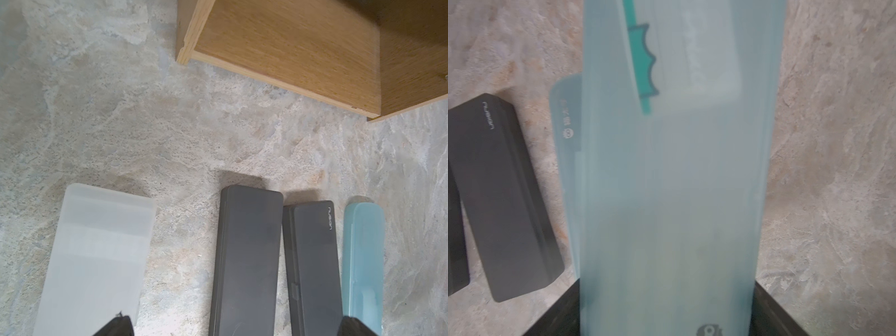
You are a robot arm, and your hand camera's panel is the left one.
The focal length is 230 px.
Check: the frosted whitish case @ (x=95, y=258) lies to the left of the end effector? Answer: Yep.
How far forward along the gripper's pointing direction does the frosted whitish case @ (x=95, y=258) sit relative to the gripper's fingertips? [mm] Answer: Approx. 71 mm.
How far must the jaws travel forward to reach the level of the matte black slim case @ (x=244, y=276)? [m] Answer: Roughly 0.107 m.
